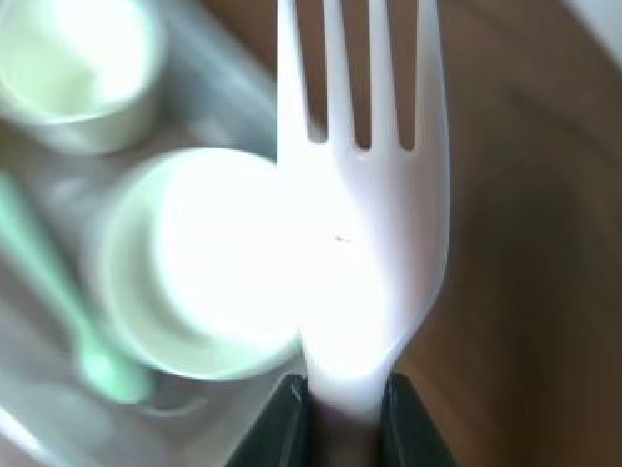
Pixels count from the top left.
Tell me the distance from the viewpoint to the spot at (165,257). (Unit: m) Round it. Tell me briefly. Its depth is about 0.30 m.
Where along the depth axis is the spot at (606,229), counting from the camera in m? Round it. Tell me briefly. I'd estimate 0.42 m.
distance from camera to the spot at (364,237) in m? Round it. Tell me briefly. 0.09 m or so.
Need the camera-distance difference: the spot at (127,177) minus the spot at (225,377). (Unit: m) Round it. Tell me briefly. 0.05 m farther.
